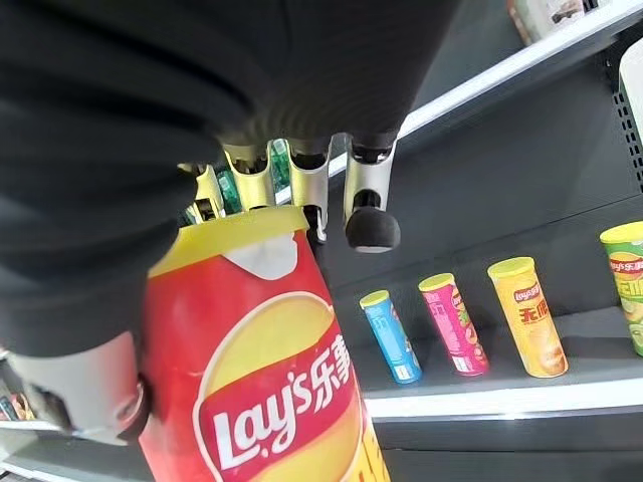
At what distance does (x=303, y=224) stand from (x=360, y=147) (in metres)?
0.04

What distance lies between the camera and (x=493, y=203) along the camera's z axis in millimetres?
669

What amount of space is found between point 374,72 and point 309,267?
0.06 m

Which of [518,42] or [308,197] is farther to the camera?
[518,42]

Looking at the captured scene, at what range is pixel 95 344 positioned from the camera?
0.198ft

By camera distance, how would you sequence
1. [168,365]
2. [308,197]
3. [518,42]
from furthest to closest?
[518,42], [308,197], [168,365]

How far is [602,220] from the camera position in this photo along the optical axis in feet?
1.92

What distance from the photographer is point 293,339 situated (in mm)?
88

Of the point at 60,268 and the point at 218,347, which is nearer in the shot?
the point at 60,268

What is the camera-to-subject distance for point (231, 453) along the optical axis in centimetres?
8.0

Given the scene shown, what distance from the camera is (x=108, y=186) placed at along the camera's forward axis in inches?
1.90

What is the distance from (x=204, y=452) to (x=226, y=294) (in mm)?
39

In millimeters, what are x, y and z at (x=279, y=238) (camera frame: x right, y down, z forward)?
(-8, -6, 93)

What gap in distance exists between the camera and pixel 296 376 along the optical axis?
0.09 metres

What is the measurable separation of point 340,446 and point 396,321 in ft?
1.93

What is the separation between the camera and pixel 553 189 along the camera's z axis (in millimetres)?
609

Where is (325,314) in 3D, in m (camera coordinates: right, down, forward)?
(0.006, 0.017, 0.096)

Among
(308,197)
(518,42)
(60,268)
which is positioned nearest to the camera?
(60,268)

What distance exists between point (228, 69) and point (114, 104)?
1.8 centimetres

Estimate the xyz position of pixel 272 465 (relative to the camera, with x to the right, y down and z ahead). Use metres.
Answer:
(-0.009, 0.054, 0.083)

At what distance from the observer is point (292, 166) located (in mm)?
144

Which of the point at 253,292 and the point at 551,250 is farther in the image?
the point at 551,250

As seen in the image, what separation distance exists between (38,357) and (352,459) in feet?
0.27
